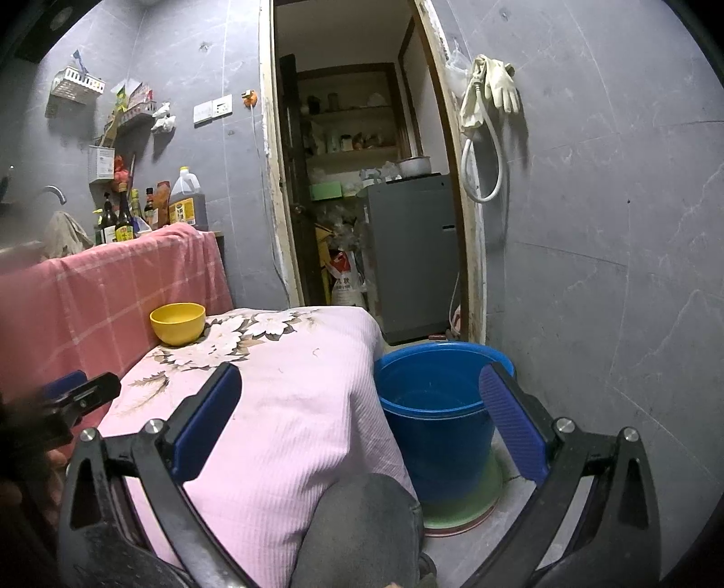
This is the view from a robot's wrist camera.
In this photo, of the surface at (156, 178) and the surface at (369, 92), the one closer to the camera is the surface at (156, 178).
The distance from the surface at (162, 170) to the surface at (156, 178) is 4.4 centimeters.
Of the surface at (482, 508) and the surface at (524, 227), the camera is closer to the surface at (482, 508).
